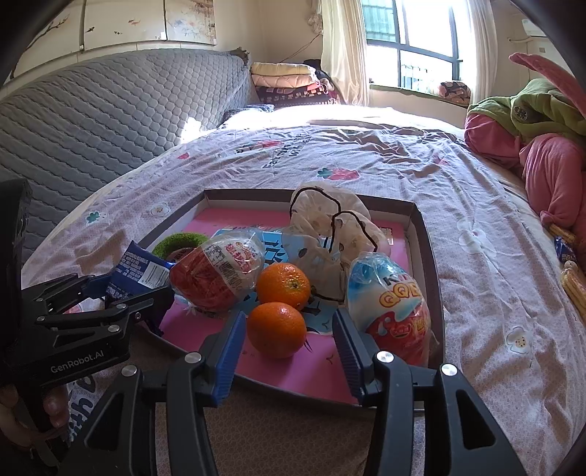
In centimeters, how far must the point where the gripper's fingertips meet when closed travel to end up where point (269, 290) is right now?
3.1

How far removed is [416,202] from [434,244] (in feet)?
0.337

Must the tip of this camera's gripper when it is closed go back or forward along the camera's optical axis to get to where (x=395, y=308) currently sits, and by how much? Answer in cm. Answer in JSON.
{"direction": "back", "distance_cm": 2.3}

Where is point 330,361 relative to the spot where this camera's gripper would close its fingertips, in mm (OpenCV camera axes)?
(25, 33, 7)

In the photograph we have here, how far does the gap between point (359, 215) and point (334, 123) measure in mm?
693

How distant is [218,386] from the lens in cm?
6.7

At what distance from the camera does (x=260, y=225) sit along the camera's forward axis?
10.92 inches

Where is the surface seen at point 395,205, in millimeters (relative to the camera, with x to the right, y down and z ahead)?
(124, -60, 242)

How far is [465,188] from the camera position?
317 millimetres

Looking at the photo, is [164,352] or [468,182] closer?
[164,352]

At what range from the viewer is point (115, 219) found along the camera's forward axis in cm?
33.7

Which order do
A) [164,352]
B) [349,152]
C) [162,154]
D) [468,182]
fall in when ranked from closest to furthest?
[164,352]
[468,182]
[349,152]
[162,154]

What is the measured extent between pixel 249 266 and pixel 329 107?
1417 millimetres

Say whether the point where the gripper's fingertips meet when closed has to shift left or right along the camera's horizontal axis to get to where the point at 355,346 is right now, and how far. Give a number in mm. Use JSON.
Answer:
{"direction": "right", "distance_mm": 24}

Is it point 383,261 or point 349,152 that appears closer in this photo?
point 383,261

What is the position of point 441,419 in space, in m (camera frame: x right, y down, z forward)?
(0.047, 0.051, 0.044)

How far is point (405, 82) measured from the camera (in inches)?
85.54

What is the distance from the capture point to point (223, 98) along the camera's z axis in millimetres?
1084

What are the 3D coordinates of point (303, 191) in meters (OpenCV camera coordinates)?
(0.012, -0.060, 0.200)

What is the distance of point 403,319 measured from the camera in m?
0.104

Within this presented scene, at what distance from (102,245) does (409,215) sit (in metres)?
0.445

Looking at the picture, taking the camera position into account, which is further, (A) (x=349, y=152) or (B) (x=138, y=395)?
(A) (x=349, y=152)

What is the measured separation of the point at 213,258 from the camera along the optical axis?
15.3cm

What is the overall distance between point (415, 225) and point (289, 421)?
22.3cm

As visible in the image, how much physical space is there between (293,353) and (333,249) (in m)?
0.089

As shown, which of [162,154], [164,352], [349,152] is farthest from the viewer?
[162,154]

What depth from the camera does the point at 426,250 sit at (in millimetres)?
178
